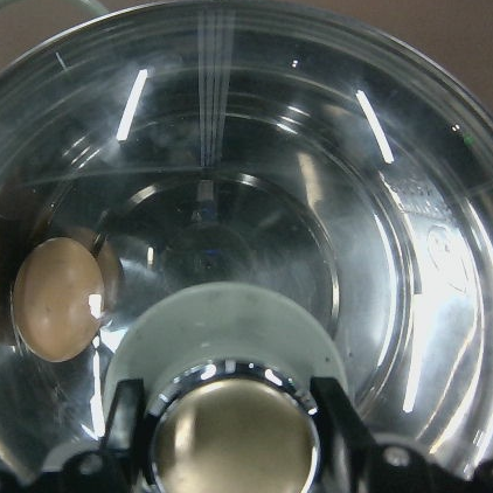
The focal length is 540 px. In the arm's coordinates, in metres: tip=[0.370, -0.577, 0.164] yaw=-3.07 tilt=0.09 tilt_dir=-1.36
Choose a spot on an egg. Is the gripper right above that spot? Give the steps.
Egg: pixel (57, 293)
Where the gripper would land: (225, 408)
Error right in the image: about -0.072 m
Error up in the image: about 0.020 m
Image right, in the arm's axes = (cos(yaw), sin(yaw)) = (cos(-3.07), sin(-3.07)) = (-0.997, -0.072)
Image up, in the arm's axes = (-sin(yaw), cos(yaw)) = (0.072, -0.997)
Move = error right * image right + error up * image up = -0.072 * (-0.997, -0.072) + 0.020 * (0.072, -0.997) = (0.073, -0.015) m
New position = tip + move = (0.370, -0.577) + (0.073, -0.015) = (0.443, -0.592) m
Distance to move = sqrt(0.073^2 + (-0.015)^2) = 0.075 m
Lined up (within 0.02 m)? 0.075 >= 0.02, so no
